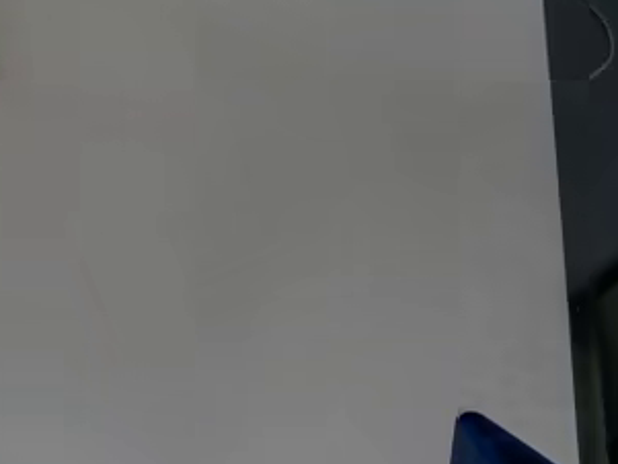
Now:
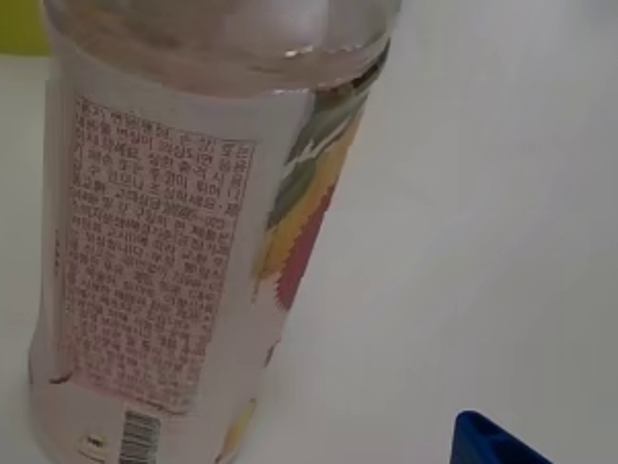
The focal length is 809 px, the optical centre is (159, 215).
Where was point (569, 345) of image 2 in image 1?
[184, 3]
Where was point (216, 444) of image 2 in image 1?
out of view
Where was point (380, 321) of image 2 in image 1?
[57, 18]
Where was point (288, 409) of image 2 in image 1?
[2, 85]
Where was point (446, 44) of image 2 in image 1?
out of view
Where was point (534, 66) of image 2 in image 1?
out of view
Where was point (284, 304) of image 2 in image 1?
out of view
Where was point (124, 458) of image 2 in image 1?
out of view
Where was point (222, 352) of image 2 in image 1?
out of view
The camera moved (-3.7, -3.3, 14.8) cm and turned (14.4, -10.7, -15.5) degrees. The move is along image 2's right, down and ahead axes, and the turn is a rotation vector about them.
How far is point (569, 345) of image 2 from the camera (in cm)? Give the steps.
In image 1: (184, 3)
Lens distortion: small
Without the rotation = (184, 3) rotated by (-14.4, 10.7, 15.5) degrees = (362, 241)
Parallax in x = 362 − 569 = -207 px
Pixels from centre = 362 − 159 = 203 px
Depth = (focal length × move right − pixels from centre × move ahead) ÷ parallax = (809 × (-3.7) − 203 × 14.8) ÷ (-207) = (-2993.3 − 3004.4) ÷ (-207) = -5997.7 ÷ (-207) = 29.0 cm
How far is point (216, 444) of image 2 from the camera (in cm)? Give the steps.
In image 1: out of view, so can't triangulate
Depth by eye ≈ 21.6 cm
